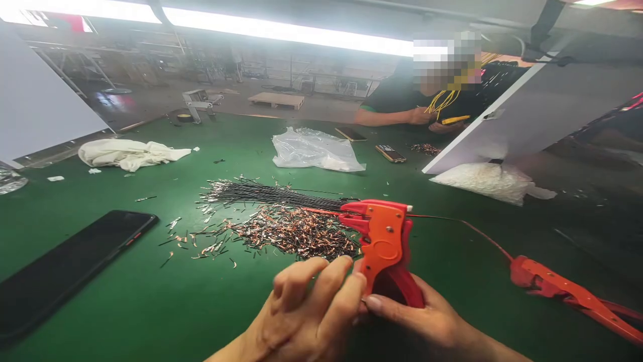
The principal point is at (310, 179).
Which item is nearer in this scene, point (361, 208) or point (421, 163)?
point (361, 208)

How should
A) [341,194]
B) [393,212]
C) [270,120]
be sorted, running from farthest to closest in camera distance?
[270,120] → [341,194] → [393,212]

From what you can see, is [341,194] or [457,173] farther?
[457,173]

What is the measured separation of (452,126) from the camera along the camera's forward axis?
64.9 centimetres

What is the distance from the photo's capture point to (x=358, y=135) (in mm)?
691

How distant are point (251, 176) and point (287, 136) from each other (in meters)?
0.204

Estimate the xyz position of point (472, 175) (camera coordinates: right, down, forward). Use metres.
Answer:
(0.403, -0.013, 0.394)

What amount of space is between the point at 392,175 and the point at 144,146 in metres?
0.648

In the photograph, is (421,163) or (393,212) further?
(421,163)

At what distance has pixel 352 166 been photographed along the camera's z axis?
0.445 metres

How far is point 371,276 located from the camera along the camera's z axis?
0.545 feet

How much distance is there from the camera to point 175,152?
0.420m

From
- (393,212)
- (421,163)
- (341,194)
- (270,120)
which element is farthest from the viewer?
(270,120)

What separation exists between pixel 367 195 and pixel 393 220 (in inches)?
8.99

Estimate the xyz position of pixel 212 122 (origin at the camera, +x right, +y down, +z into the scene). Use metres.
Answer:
(-0.406, -0.314, 0.657)

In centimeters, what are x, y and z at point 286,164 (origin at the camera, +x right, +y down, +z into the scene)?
(-6.5, -5.5, 42.8)

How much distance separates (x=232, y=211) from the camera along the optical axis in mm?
300

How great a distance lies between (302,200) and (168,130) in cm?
59.9

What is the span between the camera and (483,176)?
38.6 cm

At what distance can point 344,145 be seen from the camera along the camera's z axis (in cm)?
56.2

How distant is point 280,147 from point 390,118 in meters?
0.545

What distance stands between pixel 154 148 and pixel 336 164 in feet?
1.503

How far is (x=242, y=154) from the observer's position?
0.473 meters
